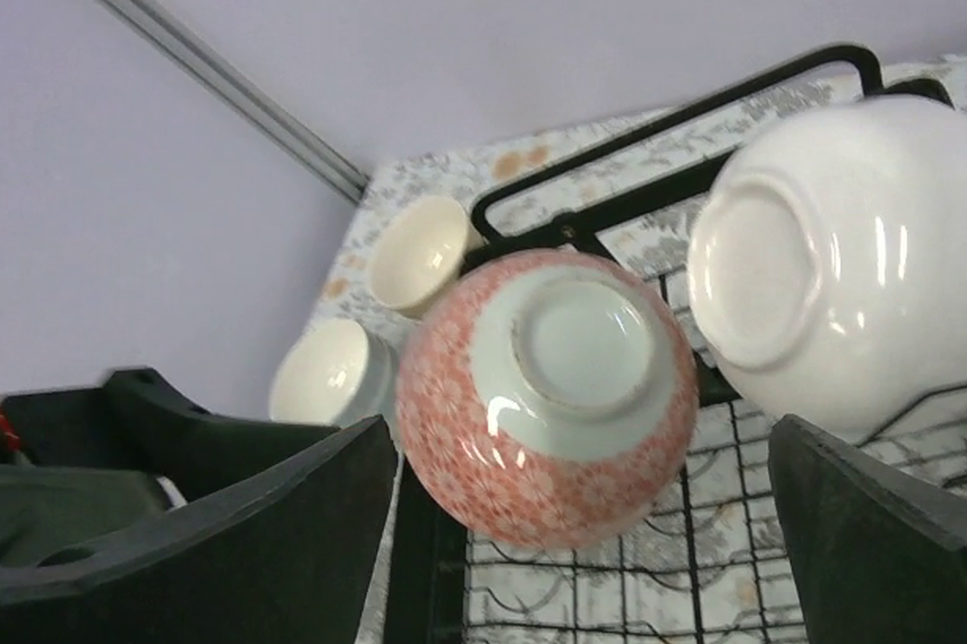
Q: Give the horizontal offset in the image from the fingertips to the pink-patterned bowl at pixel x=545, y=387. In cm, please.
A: 1.1 centimetres left
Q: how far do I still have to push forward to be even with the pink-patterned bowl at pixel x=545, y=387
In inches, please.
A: Approx. 1.7 inches
